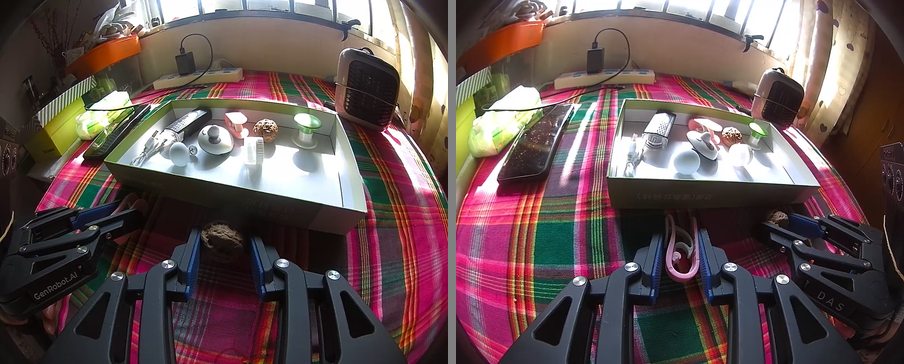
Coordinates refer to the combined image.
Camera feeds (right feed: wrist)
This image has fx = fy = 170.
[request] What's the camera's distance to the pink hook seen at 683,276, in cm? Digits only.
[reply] 10.0
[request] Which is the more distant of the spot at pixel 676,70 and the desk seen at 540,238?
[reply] spot at pixel 676,70
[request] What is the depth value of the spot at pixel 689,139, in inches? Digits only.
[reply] 7.4
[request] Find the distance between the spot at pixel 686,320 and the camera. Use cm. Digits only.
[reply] 9.2
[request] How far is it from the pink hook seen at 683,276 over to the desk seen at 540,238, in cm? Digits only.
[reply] 11.5
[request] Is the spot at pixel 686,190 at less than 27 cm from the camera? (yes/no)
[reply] Yes.
